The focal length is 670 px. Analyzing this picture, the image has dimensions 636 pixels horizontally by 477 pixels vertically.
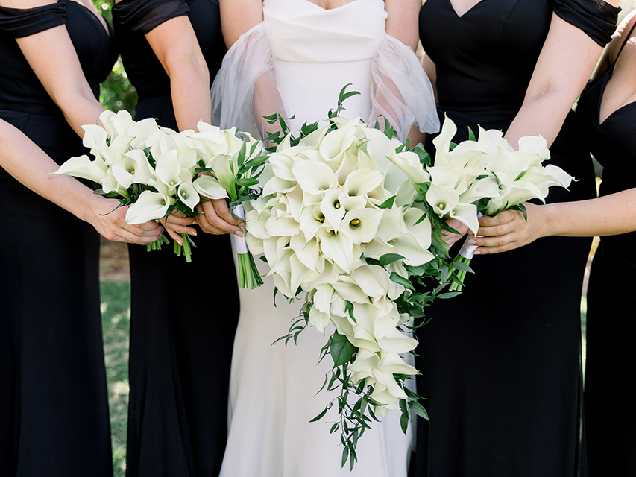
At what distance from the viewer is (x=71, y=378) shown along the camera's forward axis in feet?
9.44

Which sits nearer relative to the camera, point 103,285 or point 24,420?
point 24,420

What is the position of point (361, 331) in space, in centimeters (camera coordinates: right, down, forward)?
(11, 24, 171)

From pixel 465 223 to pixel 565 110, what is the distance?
2.88 feet

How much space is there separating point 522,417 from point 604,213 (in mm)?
908

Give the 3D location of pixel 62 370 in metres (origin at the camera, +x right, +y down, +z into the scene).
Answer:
(-1.07, 0.56, 2.85)

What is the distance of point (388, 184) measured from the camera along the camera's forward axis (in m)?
1.70

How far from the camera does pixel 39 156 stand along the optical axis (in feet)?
8.03

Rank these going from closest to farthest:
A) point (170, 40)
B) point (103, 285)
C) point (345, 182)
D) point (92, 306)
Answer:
point (345, 182) → point (170, 40) → point (92, 306) → point (103, 285)

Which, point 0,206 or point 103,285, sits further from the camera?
point 103,285

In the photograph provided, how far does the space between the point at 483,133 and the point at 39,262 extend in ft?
6.40

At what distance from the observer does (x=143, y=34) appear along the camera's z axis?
8.63 feet

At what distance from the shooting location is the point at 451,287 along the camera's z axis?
6.03 feet

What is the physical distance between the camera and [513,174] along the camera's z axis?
169 cm

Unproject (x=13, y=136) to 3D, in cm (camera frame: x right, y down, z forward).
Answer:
(-110, -37, 244)

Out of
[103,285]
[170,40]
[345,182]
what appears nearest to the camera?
[345,182]

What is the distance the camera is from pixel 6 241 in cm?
278

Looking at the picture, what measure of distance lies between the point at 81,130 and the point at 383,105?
1.14m

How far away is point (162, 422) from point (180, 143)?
4.93 feet

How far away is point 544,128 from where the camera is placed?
2.27m

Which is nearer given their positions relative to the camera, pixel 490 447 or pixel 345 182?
pixel 345 182

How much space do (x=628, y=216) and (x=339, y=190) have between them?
1110 millimetres

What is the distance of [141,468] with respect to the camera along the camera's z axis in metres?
2.82
